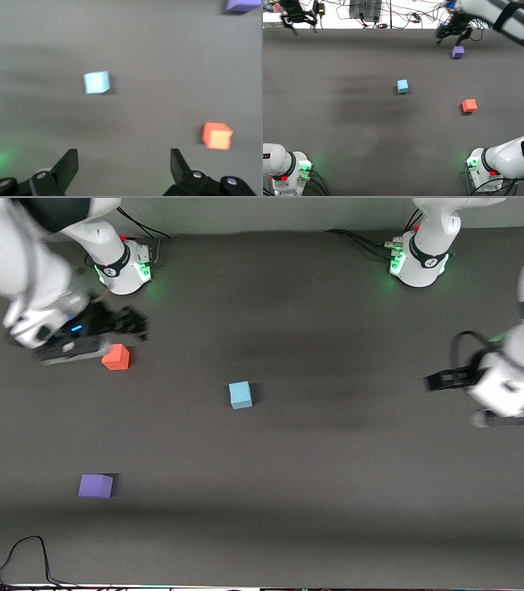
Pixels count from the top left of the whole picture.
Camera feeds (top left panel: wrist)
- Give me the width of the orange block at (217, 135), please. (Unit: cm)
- 8.9 cm
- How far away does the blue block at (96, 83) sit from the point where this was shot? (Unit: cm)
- 49.6 cm
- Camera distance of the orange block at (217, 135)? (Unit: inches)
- 19.2 in
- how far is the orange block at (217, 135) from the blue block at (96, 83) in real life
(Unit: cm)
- 41.0 cm
